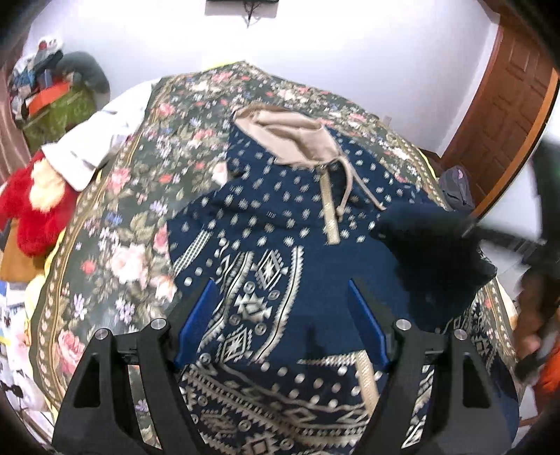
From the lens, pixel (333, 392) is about 14.9 centimeters away.
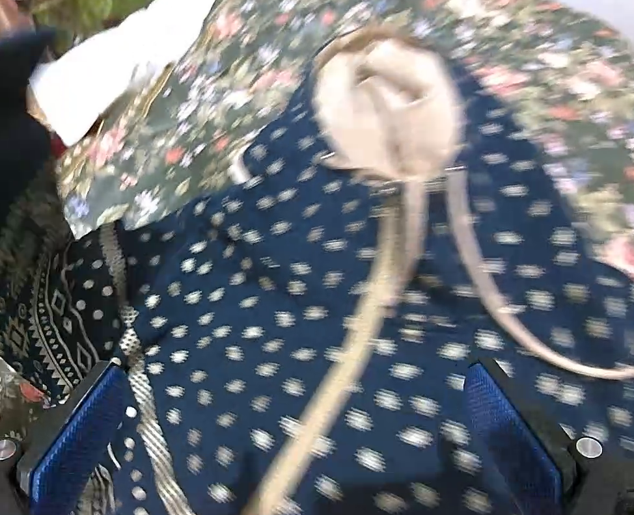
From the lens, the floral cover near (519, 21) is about 42.4 centimeters away.
